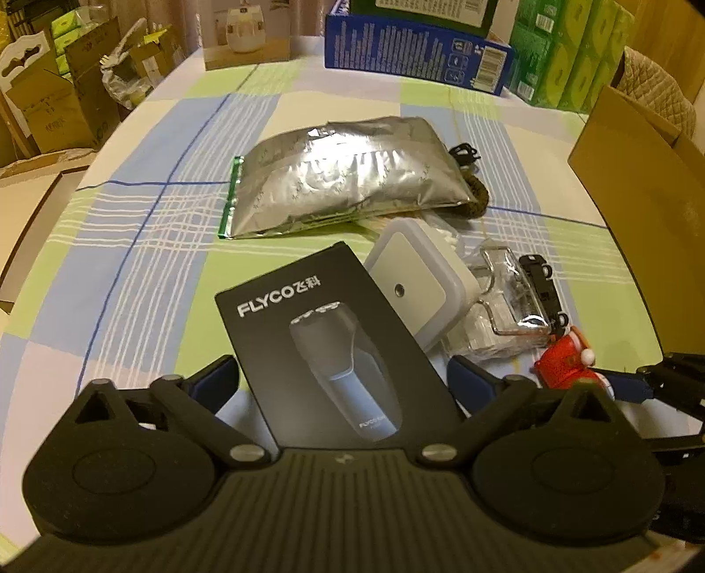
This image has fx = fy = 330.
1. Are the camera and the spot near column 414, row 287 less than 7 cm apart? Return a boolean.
False
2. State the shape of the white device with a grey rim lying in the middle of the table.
It is a square with rounded corners.
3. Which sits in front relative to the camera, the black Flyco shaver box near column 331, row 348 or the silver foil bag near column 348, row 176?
The black Flyco shaver box
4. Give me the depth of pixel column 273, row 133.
31.1 cm
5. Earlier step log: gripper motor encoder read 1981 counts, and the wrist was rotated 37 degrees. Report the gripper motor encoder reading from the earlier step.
The gripper motor encoder read 1981 counts.
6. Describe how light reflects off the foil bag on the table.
The foil bag shows bright, shiny highlights along its wrinkled surface.
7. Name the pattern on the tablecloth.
Plaid checks with thin lines
